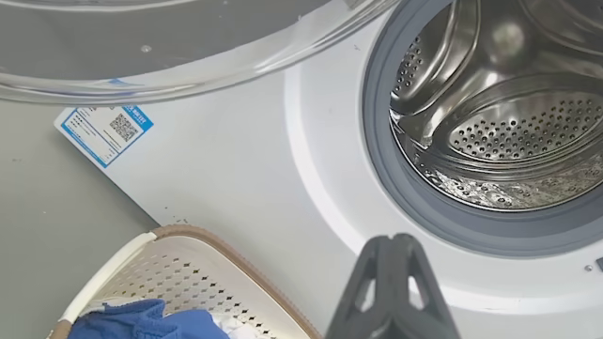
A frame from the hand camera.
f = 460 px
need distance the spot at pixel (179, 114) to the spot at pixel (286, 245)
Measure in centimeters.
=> 19.4 cm
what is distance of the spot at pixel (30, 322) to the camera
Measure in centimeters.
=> 51.7 cm
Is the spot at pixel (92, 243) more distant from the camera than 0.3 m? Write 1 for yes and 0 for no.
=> 1
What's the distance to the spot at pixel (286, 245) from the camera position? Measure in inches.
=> 23.3 in
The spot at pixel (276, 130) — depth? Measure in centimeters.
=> 51.9 cm
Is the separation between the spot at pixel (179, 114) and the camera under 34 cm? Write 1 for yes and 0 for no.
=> 0
